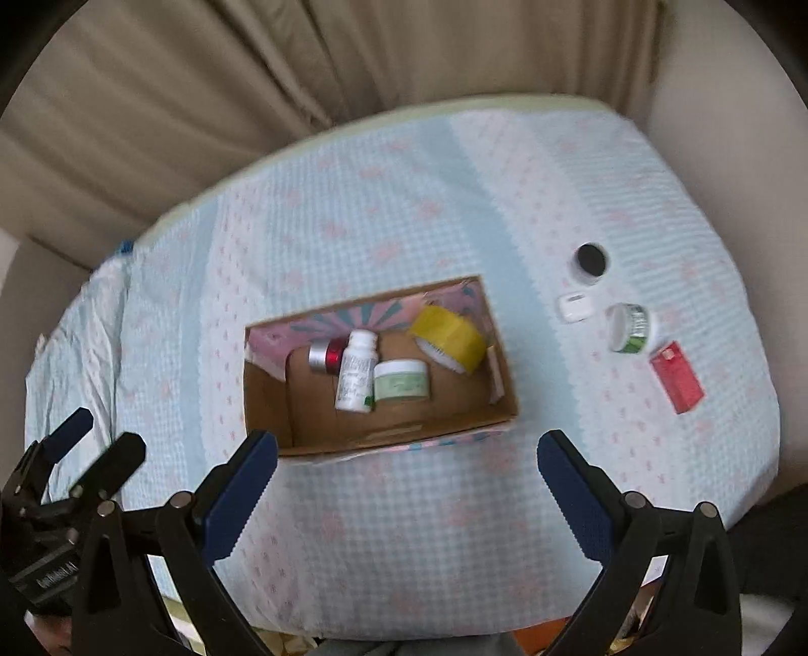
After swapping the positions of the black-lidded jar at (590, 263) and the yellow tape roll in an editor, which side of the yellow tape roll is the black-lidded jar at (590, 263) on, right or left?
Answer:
left
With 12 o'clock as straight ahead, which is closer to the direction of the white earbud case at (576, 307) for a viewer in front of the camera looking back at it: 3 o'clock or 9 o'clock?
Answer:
9 o'clock
